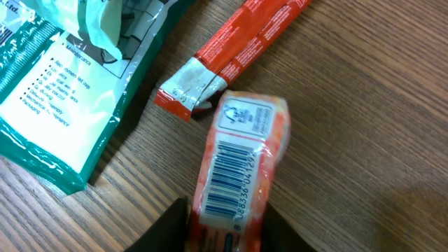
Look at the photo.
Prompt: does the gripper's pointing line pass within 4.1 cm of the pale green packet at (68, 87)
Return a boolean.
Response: False

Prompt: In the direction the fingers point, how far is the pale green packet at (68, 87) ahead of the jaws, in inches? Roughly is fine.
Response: 2 in.

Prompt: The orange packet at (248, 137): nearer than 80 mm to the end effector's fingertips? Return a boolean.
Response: True

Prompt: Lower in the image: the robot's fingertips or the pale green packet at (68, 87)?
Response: The robot's fingertips.

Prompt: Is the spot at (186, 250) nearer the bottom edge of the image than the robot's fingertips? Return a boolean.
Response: True.

